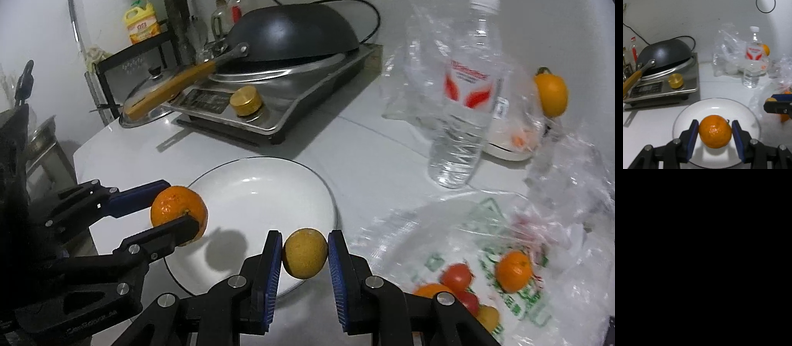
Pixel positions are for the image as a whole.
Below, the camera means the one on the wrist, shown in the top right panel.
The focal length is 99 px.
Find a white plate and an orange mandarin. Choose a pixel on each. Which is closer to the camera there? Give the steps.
White plate: pixel (686, 116), depth ≈ 22.5 cm
Orange mandarin: pixel (715, 131), depth ≈ 10.5 cm
Comparison: 10.5 < 22.5
Closer: orange mandarin
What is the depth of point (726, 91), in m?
0.343
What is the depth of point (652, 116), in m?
0.253
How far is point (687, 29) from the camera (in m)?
0.495
